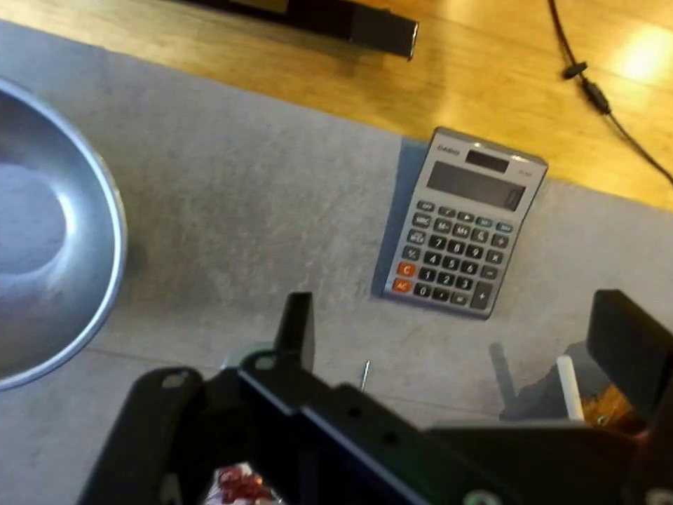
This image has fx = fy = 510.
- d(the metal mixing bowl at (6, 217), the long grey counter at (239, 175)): 0.168 m
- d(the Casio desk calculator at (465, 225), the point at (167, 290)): 0.247 m
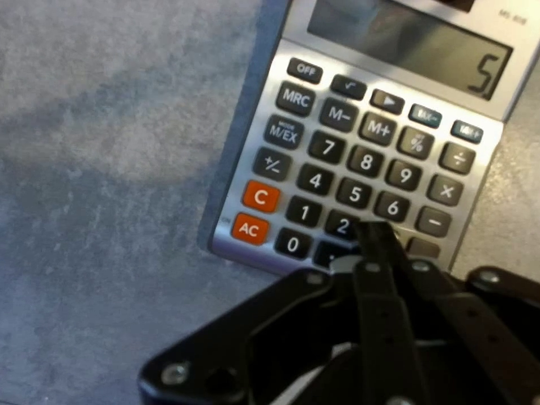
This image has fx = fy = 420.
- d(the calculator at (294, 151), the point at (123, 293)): 0.098 m
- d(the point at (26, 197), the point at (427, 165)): 0.172 m
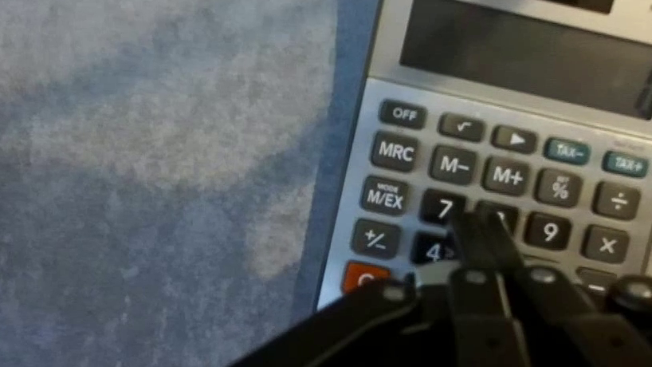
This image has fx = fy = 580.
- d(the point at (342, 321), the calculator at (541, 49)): 0.116 m
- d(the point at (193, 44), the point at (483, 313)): 0.140 m
